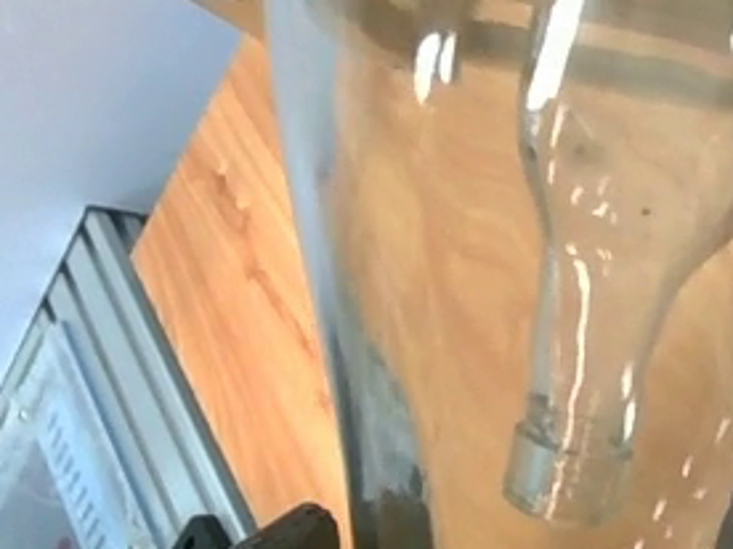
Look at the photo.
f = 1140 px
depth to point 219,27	0.65 m
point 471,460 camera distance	0.10 m
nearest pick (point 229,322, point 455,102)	point 455,102
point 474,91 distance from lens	0.09 m
